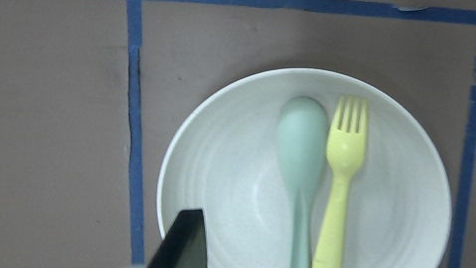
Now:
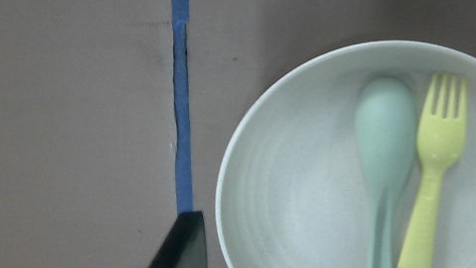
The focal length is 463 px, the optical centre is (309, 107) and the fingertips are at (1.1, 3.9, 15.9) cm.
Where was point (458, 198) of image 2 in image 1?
[365, 200]
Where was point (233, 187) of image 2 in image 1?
[174, 186]
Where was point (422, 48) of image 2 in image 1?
[330, 76]
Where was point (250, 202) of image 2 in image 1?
[190, 199]
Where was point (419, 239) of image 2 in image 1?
[331, 235]
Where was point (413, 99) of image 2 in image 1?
[325, 116]
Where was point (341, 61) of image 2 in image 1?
[264, 83]
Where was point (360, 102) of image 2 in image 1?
[282, 117]
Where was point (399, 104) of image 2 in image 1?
[313, 119]
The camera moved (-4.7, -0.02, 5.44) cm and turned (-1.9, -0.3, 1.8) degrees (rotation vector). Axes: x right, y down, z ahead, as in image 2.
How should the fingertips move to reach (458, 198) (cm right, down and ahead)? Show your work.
In image 1: (365, 200)
Lens distortion: small
Corrected for the turn = (365, 200) rotated by (1.9, 0.3, -1.8) degrees = (370, 182)
Disparity in x = 370 - 458 = -88 px
Pixels from centre = 370 - 309 = 61 px
Depth = (focal length * move right - pixels from centre * move ahead) / disparity = (463 * (-4.7) - 61 * 5.44) / (-88) = (-2176.1 - 331.84) / (-88) = -2507.94 / (-88) = 28.5 cm
Right of the camera = (x - centre x) * depth / focal length = (458 - 309) * 28.5 / 463 = 9.2 cm
Down from the camera = (y - centre y) * depth / focal length = (198 - 107) * 28.5 / 463 = 5.6 cm
From the fingertips = (right, down, depth) - fingertips = (9.2, 5.6, 28.5) - (1.1, 3.9, 15.9) = (8.1, 1.7, 12.6) cm
Between the fingers? no
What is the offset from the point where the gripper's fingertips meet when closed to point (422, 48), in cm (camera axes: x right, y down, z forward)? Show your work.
In image 1: (330, 76)
Lens distortion: small
Corrected for the turn = (330, 76) rotated by (1.9, 0.3, -1.8) degrees = (331, 60)
Disparity in x = 331 - 422 = -91 px
Pixels from centre = 331 - 309 = 22 px
Depth = (focal length * move right - pixels from centre * move ahead) / disparity = (463 * (-4.7) - 22 * 5.44) / (-91) = (-2176.1 - 119.68) / (-91) = -2295.78 / (-91) = 25.2 cm
Right of the camera = (x - centre x) * depth / focal length = (422 - 309) * 25.2 / 463 = 6.2 cm
Down from the camera = (y - centre y) * depth / focal length = (48 - 107) * 25.2 / 463 = -3.2 cm
From the fingertips = (right, down, depth) - fingertips = (6.2, -3.2, 25.2) - (1.1, 3.9, 15.9) = (5.1, -7.1, 9.3) cm
Between the fingers? no
